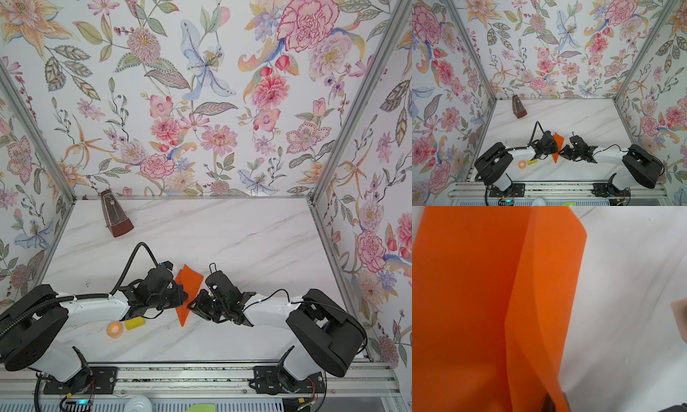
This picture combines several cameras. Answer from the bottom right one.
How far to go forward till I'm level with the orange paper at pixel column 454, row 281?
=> 2.3 centimetres.
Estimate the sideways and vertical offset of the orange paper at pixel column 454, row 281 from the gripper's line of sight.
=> Left 4.8 centimetres, then up 5.5 centimetres.
